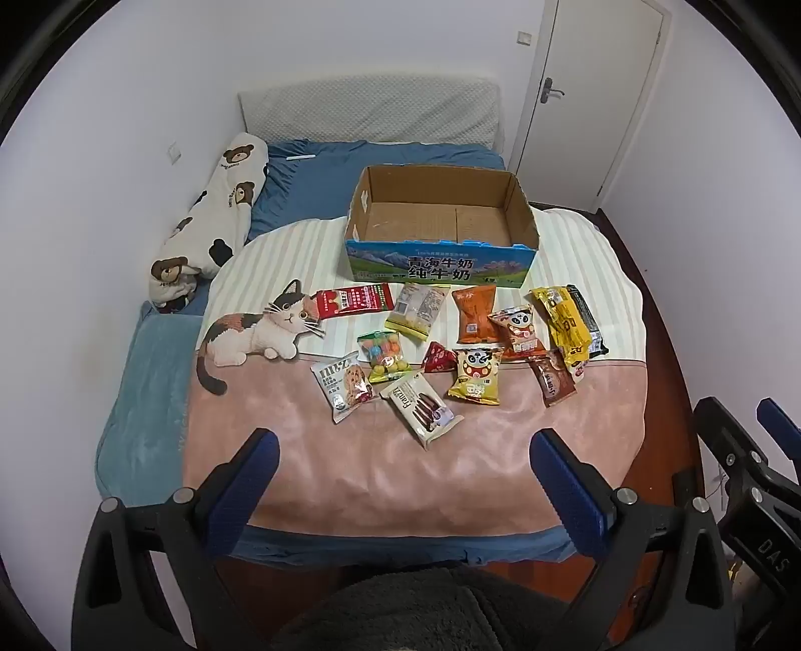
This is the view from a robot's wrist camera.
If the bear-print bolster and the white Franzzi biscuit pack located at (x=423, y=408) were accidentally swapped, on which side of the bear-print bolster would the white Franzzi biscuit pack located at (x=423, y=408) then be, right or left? Left
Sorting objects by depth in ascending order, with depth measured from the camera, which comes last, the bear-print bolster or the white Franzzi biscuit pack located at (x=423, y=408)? The bear-print bolster
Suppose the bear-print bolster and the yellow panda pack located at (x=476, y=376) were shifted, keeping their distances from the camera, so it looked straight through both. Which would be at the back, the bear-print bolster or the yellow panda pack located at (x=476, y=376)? The bear-print bolster
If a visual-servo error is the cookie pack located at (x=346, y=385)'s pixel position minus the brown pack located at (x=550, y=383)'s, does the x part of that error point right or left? Left
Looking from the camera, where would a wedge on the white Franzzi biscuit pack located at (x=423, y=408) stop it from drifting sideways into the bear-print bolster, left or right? Left
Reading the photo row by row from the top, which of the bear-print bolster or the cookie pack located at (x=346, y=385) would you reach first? The bear-print bolster
